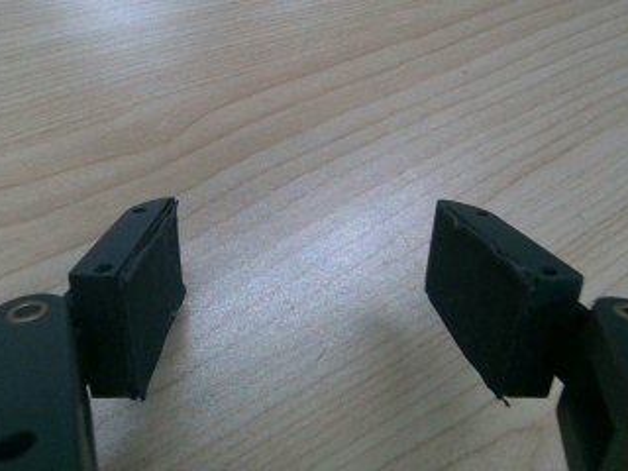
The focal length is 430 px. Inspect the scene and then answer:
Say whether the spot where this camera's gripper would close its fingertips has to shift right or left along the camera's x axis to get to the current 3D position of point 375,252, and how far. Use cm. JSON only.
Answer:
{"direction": "right", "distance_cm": 2.2}

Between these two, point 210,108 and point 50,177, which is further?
point 210,108

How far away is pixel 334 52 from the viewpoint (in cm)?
16.9

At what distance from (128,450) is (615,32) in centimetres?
26.2

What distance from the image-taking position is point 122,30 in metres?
0.154

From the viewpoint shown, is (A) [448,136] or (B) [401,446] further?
(A) [448,136]

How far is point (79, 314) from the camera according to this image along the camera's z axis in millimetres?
66

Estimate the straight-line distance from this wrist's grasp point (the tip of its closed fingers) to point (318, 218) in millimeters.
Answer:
23

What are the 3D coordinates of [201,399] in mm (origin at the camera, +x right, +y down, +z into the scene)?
(-27, 39, 99)

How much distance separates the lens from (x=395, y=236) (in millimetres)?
132

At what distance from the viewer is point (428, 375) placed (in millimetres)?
113

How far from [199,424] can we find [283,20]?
0.501 feet

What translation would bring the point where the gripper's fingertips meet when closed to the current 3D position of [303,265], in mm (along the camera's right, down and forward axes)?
(1, 13, 14)

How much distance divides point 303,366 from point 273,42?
0.124m

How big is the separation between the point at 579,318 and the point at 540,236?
0.077m

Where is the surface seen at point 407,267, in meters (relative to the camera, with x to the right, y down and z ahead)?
(0.027, 0.010, 0.128)

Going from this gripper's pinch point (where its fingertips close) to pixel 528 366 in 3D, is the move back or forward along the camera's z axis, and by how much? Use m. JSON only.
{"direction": "back", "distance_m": 0.032}

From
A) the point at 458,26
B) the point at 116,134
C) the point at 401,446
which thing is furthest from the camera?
the point at 458,26

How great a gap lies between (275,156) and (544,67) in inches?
5.08

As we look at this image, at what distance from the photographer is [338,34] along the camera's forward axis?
0.175m

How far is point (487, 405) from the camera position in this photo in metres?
0.113

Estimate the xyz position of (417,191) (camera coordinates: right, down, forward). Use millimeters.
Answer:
(33, -14, 142)

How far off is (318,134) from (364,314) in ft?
0.210

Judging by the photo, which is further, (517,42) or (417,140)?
(517,42)

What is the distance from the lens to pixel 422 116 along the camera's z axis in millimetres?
160

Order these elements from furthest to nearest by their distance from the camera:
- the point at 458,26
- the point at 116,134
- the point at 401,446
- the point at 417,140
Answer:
the point at 458,26 > the point at 417,140 > the point at 116,134 > the point at 401,446

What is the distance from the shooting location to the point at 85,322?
0.067 meters
